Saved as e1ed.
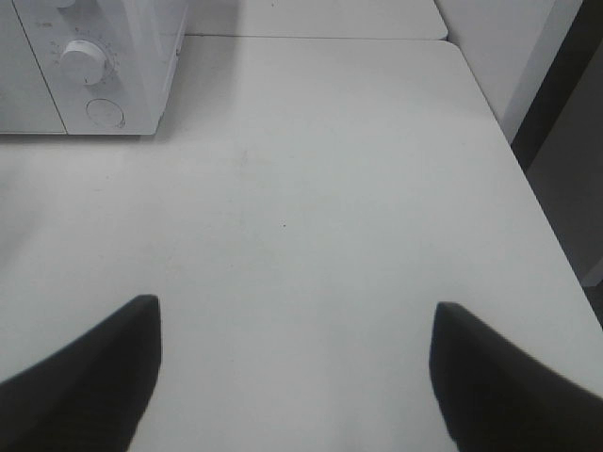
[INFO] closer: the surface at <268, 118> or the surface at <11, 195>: the surface at <11, 195>
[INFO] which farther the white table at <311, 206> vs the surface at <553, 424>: the white table at <311, 206>
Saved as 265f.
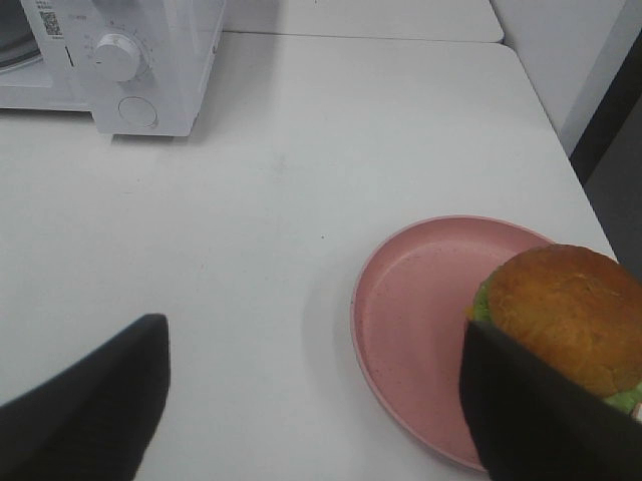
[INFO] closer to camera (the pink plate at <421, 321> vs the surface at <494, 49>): the pink plate at <421, 321>
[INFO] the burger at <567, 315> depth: 30 centimeters
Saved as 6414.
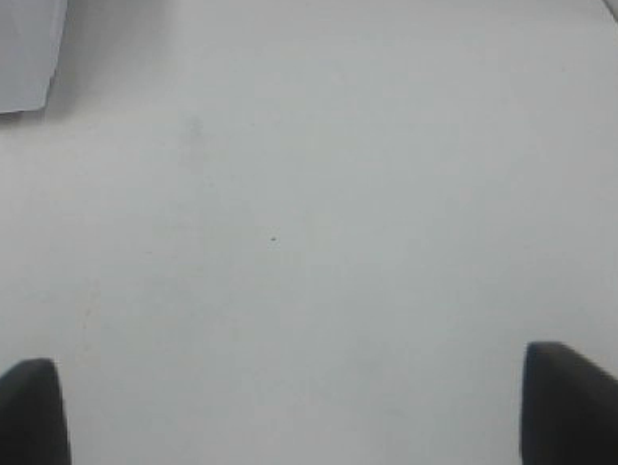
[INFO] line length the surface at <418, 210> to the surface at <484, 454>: 15 centimeters
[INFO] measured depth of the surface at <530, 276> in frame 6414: 45 centimeters
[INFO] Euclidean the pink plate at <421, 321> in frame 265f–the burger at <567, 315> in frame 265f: 12 centimeters
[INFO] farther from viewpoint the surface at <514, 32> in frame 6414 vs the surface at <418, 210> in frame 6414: the surface at <514, 32> in frame 6414
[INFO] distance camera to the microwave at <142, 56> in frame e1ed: 45 centimeters
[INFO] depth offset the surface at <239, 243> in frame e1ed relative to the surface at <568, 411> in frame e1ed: 36 centimeters
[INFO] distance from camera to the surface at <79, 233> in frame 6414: 46 centimeters
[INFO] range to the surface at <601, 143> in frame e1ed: 116 centimeters
